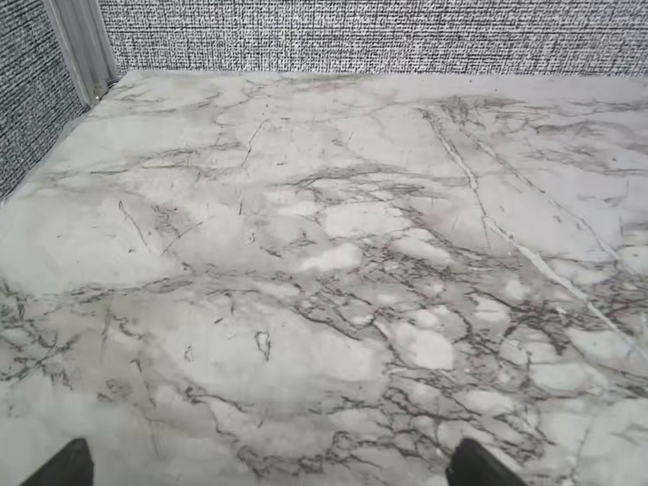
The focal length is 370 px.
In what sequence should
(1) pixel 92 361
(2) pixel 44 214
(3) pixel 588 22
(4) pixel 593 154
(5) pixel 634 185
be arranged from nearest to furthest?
(1) pixel 92 361 → (2) pixel 44 214 → (5) pixel 634 185 → (4) pixel 593 154 → (3) pixel 588 22

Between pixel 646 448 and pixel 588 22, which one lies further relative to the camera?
pixel 588 22

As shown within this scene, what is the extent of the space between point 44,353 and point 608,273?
0.318m

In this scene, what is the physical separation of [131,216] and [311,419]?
0.584 ft

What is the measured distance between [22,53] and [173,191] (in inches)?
10.25

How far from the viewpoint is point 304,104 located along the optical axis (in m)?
0.378

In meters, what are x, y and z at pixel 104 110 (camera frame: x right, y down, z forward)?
(-0.224, -0.126, 0.347)

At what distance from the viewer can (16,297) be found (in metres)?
0.189

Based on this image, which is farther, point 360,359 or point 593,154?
point 593,154

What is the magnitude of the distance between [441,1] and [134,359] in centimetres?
46.4

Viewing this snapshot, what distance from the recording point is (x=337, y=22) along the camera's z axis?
1.455 feet

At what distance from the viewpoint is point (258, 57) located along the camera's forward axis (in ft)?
1.500

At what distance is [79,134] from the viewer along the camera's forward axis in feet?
1.028

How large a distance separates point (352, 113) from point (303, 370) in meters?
0.260

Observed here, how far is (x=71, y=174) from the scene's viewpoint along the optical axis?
10.65 inches

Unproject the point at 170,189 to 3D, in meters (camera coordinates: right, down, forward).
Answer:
(-0.118, -0.038, 0.267)

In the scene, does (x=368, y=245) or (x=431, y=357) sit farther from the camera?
(x=368, y=245)

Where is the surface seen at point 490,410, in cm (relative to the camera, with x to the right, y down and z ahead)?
(7.2, 7.0, 17.6)

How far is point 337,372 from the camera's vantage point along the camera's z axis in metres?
0.180

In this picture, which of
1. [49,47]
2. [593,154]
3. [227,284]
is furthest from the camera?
[49,47]

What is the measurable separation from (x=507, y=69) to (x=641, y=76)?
14.9 centimetres

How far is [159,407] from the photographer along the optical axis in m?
0.158

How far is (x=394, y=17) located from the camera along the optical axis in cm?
44.5
